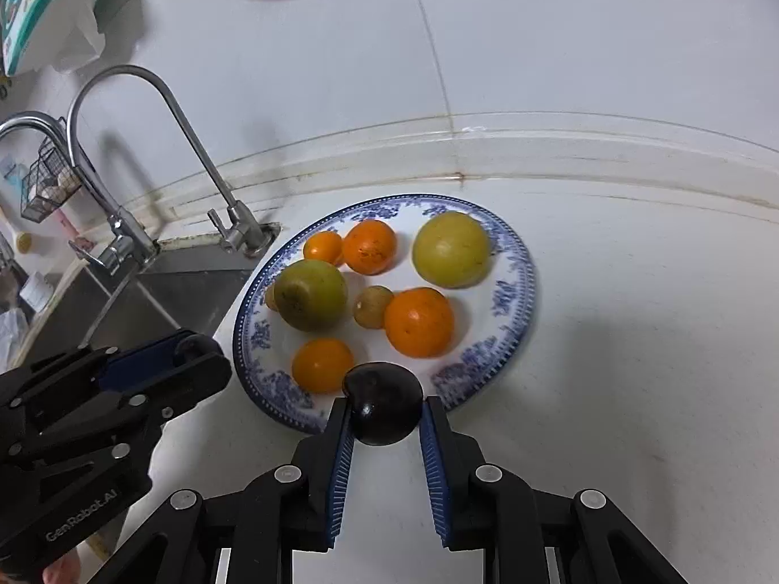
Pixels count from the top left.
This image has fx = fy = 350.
<question>More than 8 centimeters wide: is that true of the green fruit @ (452, 243)?</question>
<answer>No</answer>
<question>What is the direct line distance between the blue-patterned white plate @ (493, 313) and the yellow fruit @ (370, 305)? Tell me briefly.</question>
<answer>Around 7.4 centimeters.</answer>
<question>Estimate the distance between the camera and the yellow fruit @ (370, 305). Answer in a sentence.</question>
<answer>It's roughly 21.3 centimeters from the lens.</answer>
